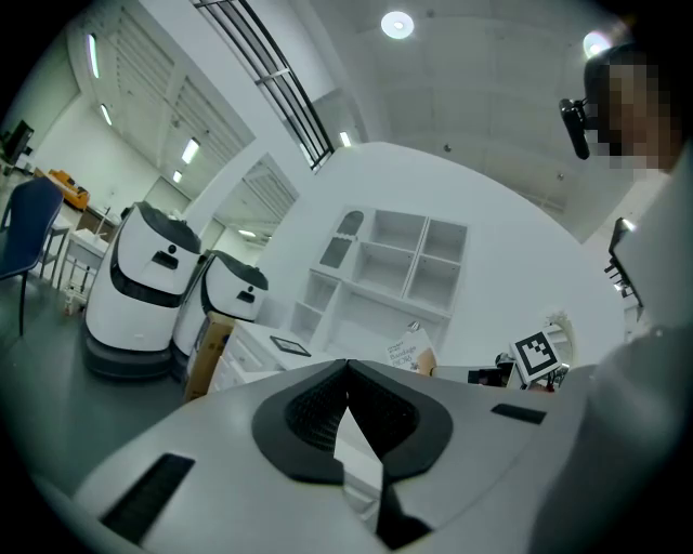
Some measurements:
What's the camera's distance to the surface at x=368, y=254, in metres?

1.243 metres

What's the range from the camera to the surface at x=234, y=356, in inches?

27.4 inches

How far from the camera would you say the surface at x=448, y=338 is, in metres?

0.903 metres

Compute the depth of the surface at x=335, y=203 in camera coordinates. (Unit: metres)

1.771 metres

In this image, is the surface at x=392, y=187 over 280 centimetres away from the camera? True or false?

false

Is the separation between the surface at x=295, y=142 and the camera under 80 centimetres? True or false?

false

